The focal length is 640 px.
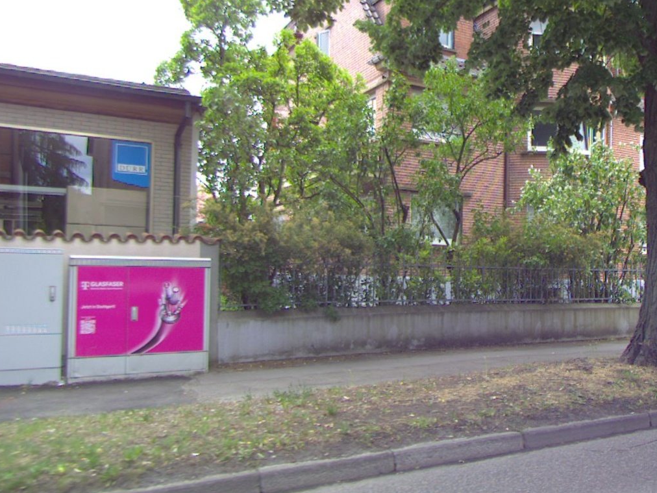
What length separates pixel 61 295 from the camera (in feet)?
27.9

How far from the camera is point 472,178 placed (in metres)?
18.9

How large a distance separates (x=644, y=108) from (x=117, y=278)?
7205mm

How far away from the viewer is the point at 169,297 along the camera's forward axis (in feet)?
29.1

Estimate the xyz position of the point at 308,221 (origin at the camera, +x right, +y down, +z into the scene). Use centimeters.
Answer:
(-28, -36, 1008)

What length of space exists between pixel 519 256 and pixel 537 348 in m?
1.86

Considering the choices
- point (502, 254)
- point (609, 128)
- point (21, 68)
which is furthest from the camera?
point (609, 128)

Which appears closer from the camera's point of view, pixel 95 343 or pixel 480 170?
pixel 95 343

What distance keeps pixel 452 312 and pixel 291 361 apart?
3301mm

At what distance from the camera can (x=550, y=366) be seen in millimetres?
7807

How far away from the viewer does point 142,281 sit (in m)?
8.74

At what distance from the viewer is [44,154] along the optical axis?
15.3 m

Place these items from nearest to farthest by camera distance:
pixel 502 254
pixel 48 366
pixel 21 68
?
pixel 48 366, pixel 21 68, pixel 502 254

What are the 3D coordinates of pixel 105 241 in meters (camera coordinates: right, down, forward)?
(-2.96, -0.06, 9.14)

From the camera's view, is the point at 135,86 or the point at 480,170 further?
the point at 480,170

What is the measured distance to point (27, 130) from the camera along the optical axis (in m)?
12.7

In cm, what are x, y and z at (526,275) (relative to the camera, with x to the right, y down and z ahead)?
(414, 58, 1291)

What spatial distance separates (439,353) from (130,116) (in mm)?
6439

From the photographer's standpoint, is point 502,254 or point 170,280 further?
point 502,254

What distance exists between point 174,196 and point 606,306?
887 centimetres

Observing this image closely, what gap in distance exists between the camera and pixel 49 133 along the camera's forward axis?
1291cm

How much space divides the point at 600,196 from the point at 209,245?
28.9ft

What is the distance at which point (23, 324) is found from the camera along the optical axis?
8.29m
